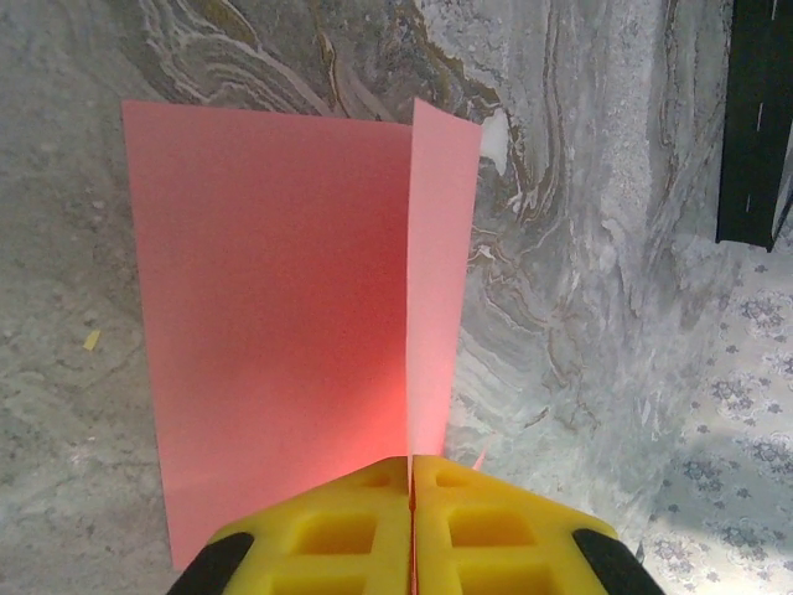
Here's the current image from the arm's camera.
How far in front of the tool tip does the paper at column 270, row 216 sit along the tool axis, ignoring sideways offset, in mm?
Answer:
35 mm
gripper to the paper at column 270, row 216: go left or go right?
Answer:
left
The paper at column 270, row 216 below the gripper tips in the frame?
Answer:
no
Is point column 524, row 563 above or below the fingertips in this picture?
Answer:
below
